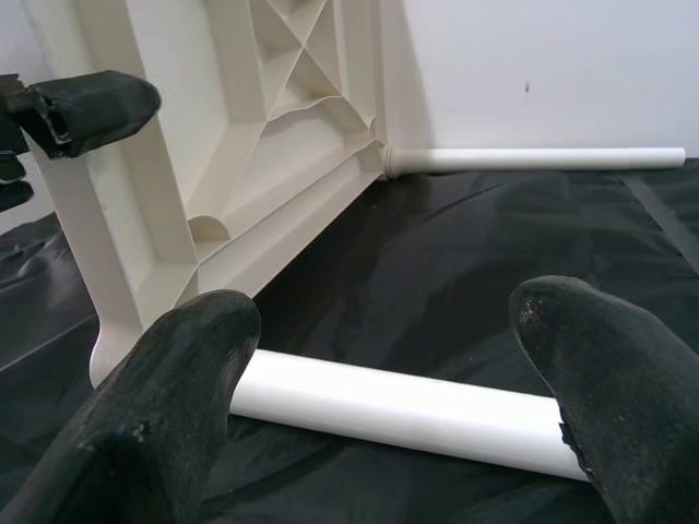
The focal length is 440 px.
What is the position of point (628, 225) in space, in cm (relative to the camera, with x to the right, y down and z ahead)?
(27.9, -2.7, 43.6)

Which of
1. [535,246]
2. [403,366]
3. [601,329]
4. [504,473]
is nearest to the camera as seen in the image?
[601,329]

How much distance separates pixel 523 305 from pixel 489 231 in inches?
14.64

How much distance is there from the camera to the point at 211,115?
1.051ft

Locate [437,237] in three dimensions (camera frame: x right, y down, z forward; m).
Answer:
(0.092, -0.016, 0.456)

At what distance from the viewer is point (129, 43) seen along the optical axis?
22.3cm

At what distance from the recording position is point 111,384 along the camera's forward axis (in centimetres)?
6.4

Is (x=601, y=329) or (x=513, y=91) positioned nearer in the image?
(x=601, y=329)

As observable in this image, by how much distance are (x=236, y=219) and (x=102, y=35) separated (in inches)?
5.79

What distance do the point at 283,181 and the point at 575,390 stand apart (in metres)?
0.349

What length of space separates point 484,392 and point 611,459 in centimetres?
14.2

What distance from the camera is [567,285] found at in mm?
89

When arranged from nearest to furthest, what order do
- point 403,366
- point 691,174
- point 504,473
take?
point 504,473, point 403,366, point 691,174

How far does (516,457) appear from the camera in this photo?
0.193 meters

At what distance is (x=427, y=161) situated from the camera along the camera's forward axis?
0.617 meters

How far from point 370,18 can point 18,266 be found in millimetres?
539

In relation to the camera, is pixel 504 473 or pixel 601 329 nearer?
pixel 601 329

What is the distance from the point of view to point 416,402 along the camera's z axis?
8.21 inches

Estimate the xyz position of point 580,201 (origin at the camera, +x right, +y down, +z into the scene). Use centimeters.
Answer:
(26.2, -5.8, 49.6)

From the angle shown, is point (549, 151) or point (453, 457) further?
point (549, 151)

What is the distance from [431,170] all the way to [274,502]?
19.72 inches

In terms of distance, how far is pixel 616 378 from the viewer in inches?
2.71

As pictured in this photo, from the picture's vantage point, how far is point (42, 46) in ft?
0.653
